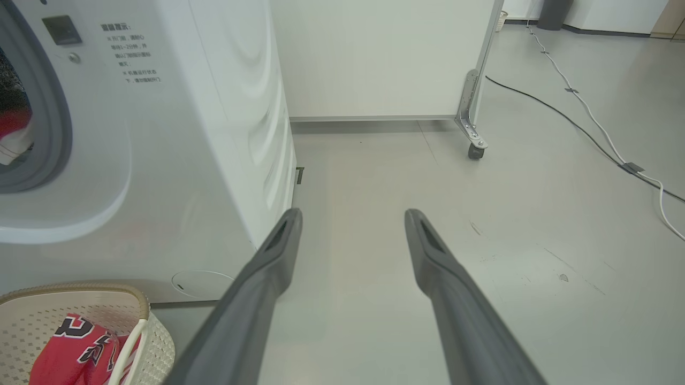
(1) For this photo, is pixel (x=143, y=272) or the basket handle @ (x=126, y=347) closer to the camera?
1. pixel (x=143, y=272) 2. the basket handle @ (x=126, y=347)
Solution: 2
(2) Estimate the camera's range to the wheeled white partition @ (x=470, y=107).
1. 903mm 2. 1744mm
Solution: 1
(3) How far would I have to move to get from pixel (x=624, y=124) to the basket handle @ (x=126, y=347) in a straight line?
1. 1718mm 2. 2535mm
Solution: 1
